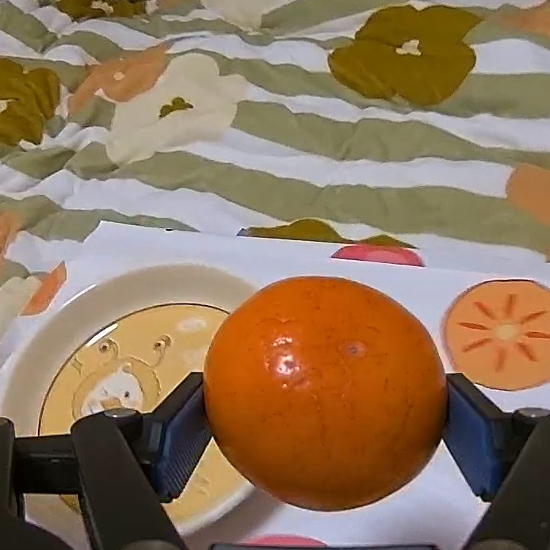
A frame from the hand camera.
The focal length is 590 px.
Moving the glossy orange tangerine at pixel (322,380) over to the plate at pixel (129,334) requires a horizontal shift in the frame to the left.
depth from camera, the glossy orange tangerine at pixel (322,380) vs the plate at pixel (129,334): closer
